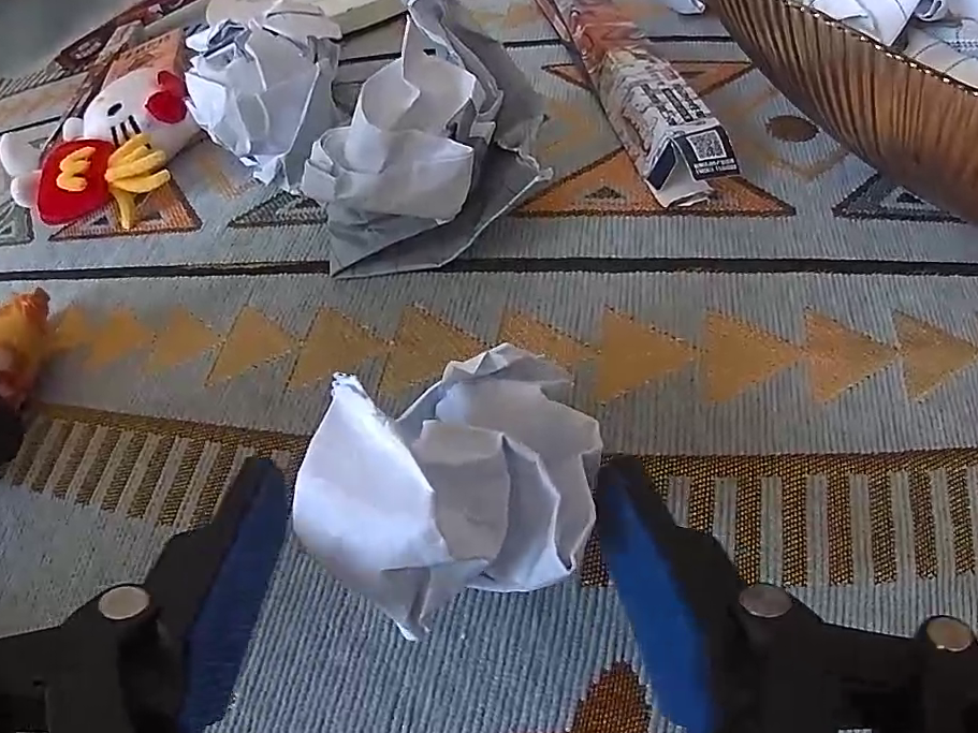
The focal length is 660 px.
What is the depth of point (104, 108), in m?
0.24
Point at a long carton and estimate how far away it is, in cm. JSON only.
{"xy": [633, 89], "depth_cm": 20.2}
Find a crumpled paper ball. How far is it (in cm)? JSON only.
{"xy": [462, 497], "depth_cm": 9.8}
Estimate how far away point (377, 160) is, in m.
0.15
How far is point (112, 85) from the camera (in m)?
0.25
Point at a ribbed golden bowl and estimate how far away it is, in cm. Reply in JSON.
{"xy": [966, 154], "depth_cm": 10.1}
